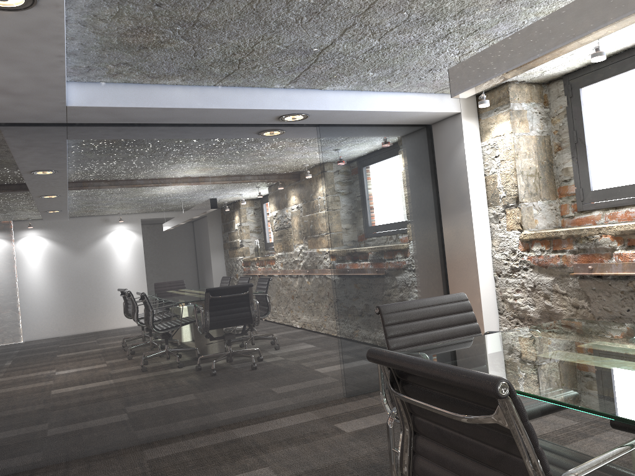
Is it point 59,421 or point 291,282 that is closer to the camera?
point 59,421

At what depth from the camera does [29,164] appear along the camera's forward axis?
10.7 ft

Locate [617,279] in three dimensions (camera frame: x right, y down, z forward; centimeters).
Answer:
(175, 24, 321)

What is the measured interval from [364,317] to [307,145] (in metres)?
1.34

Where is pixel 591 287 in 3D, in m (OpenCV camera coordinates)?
(1.68, 0.31, 3.37)

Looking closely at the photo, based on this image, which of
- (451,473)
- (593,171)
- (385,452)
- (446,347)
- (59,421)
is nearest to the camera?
(451,473)

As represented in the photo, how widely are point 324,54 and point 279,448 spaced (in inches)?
86.9

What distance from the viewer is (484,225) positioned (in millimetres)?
4132

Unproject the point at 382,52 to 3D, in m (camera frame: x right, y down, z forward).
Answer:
(0.36, -1.03, 3.06)

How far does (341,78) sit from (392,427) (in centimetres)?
248

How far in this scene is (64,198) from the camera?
3.33 m

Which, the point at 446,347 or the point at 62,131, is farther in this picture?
the point at 62,131

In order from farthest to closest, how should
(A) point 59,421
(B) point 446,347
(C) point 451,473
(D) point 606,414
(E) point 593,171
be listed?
(E) point 593,171
(A) point 59,421
(B) point 446,347
(C) point 451,473
(D) point 606,414

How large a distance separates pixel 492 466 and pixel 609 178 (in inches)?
121

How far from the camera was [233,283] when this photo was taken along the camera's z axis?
147 inches

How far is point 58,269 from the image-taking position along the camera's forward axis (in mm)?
3296

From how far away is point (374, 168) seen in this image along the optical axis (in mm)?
4215

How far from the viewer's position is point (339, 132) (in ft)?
13.5

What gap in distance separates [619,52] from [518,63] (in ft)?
7.21

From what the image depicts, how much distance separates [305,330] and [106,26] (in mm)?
2356

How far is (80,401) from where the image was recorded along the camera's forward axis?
330 cm

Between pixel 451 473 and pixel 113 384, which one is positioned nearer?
pixel 451 473

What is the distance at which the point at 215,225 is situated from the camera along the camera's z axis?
3.71m
